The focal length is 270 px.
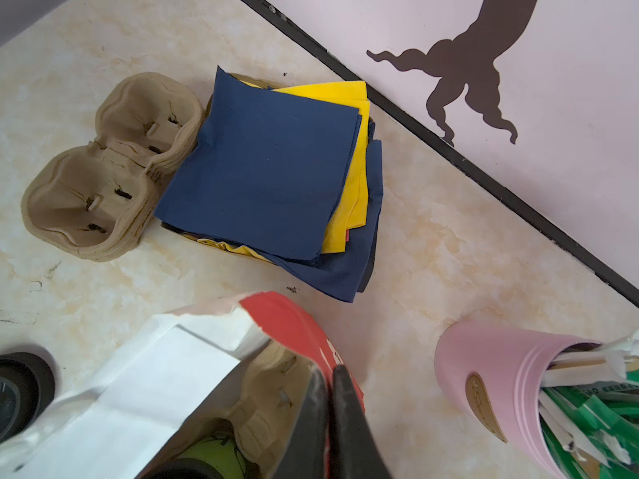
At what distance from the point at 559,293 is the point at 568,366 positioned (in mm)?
249

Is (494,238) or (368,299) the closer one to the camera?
(368,299)

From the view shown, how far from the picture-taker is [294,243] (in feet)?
1.000

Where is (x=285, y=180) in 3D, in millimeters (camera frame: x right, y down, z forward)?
(-42, -71, 336)

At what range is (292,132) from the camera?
1.131 ft

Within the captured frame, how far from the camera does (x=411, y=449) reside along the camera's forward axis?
0.332 m

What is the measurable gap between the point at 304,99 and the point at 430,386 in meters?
0.381

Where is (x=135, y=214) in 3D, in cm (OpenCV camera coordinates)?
(-19.4, -2.6, 29.0)

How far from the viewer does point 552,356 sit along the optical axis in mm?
209

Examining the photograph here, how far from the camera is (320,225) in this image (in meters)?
0.311

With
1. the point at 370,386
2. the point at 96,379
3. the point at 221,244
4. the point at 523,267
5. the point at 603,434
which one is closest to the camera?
the point at 96,379

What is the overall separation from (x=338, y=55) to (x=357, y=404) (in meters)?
0.499

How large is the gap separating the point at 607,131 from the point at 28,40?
2.585ft

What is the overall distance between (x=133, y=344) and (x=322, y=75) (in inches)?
17.12

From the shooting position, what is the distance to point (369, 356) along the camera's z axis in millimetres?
347

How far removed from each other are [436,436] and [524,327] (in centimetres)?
18.2

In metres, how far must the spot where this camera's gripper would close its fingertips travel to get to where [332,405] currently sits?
0.014

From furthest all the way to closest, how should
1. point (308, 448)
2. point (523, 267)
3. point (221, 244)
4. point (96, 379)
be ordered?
point (523, 267)
point (221, 244)
point (96, 379)
point (308, 448)

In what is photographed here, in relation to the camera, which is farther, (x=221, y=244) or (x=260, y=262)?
(x=260, y=262)

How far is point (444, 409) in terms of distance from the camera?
1.122 ft

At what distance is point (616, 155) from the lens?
311 mm

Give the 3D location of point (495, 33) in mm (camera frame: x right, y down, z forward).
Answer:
(205, -225, 295)

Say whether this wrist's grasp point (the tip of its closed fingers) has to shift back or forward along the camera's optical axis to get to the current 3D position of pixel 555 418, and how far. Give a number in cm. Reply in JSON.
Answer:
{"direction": "forward", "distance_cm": 8.0}

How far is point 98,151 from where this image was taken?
12.27 inches

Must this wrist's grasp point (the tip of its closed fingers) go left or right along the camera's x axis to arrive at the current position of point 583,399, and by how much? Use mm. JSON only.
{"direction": "right", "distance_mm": 175}

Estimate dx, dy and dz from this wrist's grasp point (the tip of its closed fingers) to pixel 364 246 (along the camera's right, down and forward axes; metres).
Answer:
(0.046, -0.039, 0.194)
